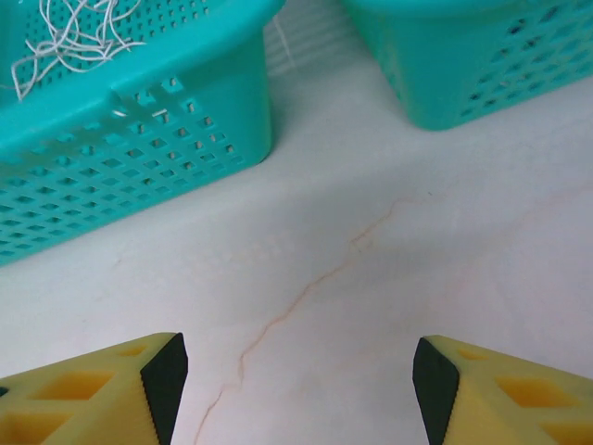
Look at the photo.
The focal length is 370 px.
Q1. fingers -> the green basket seen at (104, 143): lateral, vertical, depth?
A1. 0.071 m to the left, then 0.039 m up, then 0.061 m forward.

